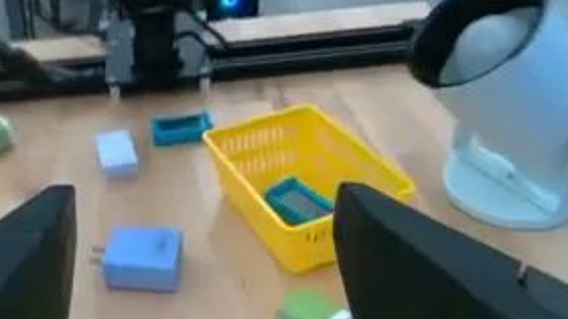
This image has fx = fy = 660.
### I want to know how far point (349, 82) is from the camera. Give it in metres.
Estimated at 0.789 metres.

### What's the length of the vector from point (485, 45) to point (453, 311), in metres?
Approximately 0.472 metres.

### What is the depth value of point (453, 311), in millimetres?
Looks like 79 millimetres.

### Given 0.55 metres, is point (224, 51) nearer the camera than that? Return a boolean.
False

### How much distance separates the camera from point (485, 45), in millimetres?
Somewhere near 521 millimetres.

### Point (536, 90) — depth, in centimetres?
Maybe 49.4 centimetres.

